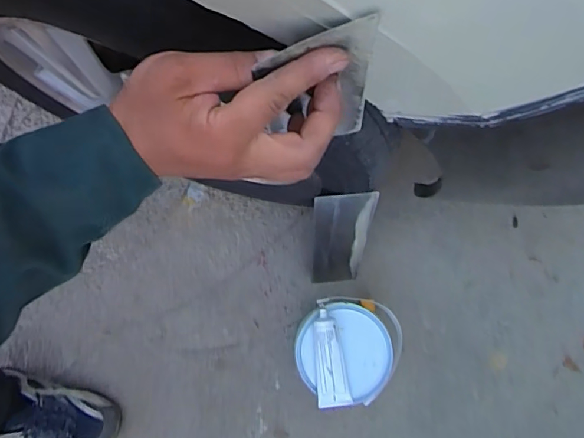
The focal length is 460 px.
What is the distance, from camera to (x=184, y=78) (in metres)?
0.264

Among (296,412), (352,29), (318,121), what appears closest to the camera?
(352,29)

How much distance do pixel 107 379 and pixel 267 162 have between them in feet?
2.495

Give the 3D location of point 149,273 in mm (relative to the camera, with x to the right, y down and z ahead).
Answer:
(-282, 107, 912)

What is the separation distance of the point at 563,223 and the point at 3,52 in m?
1.001

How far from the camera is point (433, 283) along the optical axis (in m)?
0.923

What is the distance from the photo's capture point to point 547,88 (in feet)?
0.984

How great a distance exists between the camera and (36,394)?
0.805 metres

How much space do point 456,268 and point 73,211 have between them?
81.0cm

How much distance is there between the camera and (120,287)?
2.964 feet

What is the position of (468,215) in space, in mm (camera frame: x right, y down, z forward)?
(364, -8, 950)

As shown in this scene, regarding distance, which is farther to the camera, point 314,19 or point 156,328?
point 156,328

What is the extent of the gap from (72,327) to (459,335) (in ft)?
2.473

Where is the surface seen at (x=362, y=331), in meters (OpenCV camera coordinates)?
(0.112, 0.179, 0.736)

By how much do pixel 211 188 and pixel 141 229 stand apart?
15.8 cm

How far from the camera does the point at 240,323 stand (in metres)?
0.904

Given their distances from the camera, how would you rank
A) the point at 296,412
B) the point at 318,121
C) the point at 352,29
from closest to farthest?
1. the point at 352,29
2. the point at 318,121
3. the point at 296,412

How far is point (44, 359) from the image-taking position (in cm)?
88.8

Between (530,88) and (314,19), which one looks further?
(530,88)

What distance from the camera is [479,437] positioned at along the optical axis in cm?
89.4

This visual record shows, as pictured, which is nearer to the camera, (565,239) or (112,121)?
(112,121)

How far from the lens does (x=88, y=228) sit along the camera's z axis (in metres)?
0.294

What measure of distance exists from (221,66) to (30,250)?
15.7 centimetres
